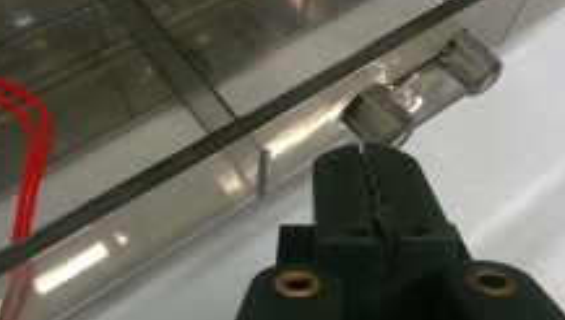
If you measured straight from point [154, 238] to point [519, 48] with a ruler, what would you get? 185 millimeters
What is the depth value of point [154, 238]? 98 millimeters
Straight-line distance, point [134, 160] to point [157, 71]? 31 millimeters
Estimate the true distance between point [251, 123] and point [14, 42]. 96 millimeters
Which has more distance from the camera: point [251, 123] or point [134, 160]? Point [134, 160]
